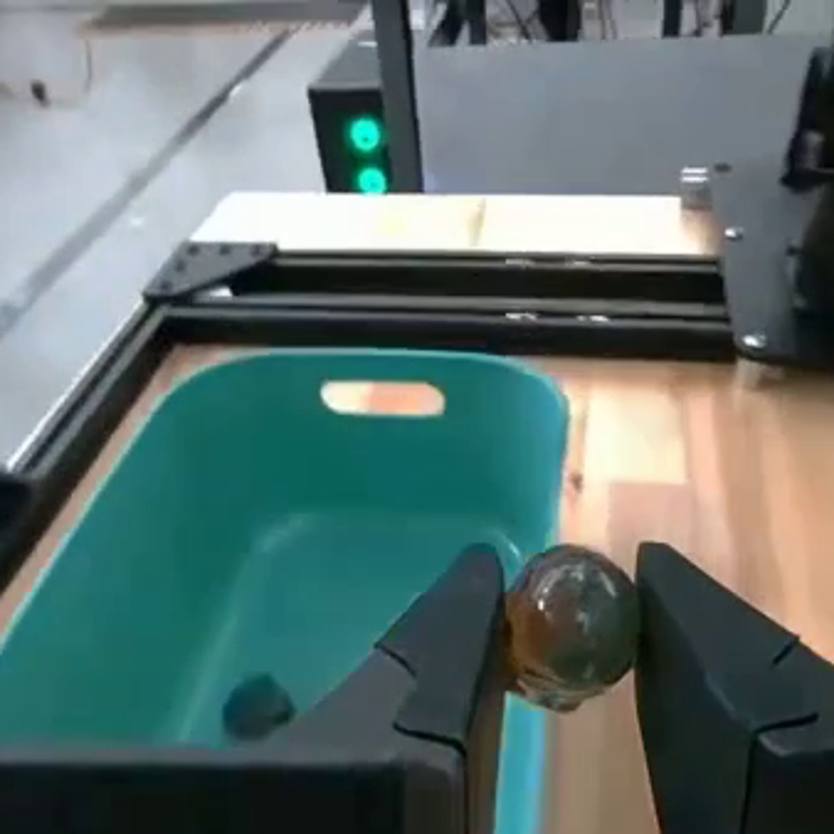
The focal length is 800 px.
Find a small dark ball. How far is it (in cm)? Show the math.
Location: (571, 595)
Endpoints: (573, 546), (573, 706)
Size in the image = 706 − 546 = 160 px
True size ≈ 2.2 cm
Depth = focal length × true size / size in the image = 800 × 2.2 / 160 = 11.0 cm
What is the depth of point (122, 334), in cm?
42.5
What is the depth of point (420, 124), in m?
1.321
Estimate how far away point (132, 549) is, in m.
0.261
